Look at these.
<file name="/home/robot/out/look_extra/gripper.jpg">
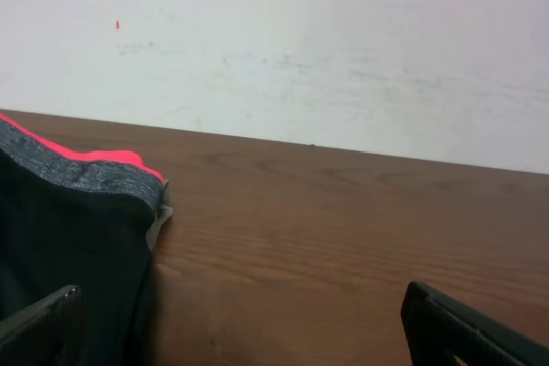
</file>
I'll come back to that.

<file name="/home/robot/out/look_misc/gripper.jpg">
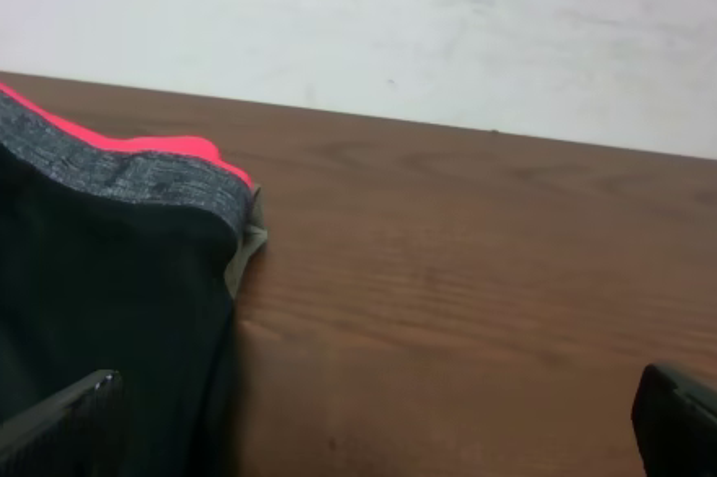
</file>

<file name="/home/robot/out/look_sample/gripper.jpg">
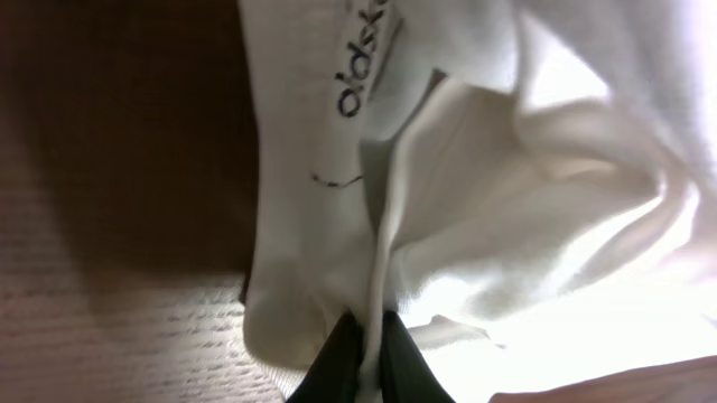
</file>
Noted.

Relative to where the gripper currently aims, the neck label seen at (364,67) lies 0.2 centimetres to the right and 6.3 centimetres up.
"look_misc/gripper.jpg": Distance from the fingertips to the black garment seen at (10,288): 17.0 centimetres.
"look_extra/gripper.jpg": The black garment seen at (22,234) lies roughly 17.8 centimetres from the fingertips.
